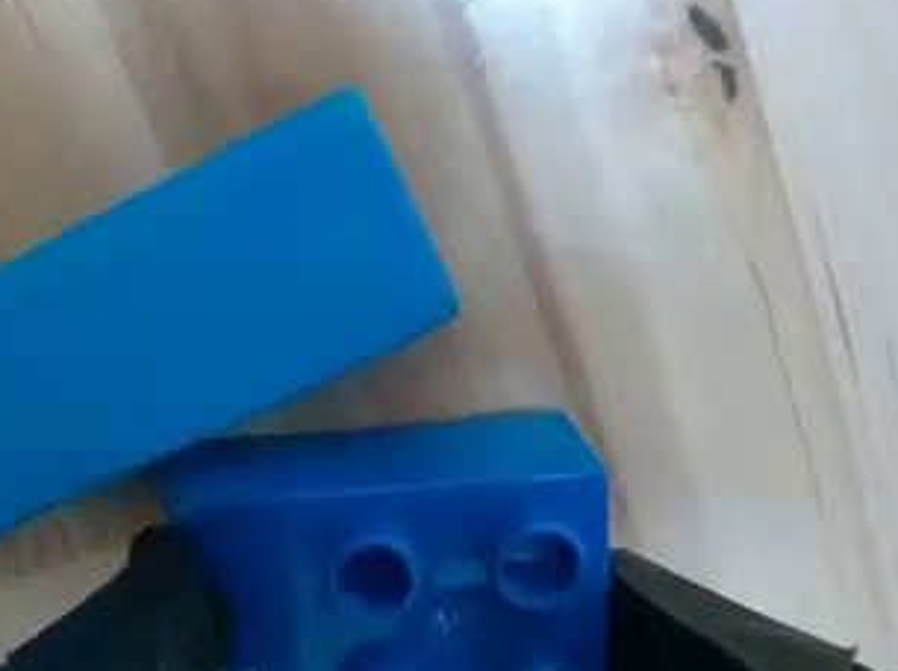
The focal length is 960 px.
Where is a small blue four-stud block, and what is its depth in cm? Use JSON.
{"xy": [401, 622], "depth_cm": 9.3}
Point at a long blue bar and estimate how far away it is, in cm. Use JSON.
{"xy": [78, 387], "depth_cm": 8.7}
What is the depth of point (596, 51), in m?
0.094
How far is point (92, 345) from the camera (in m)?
0.086
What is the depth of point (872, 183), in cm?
9.9
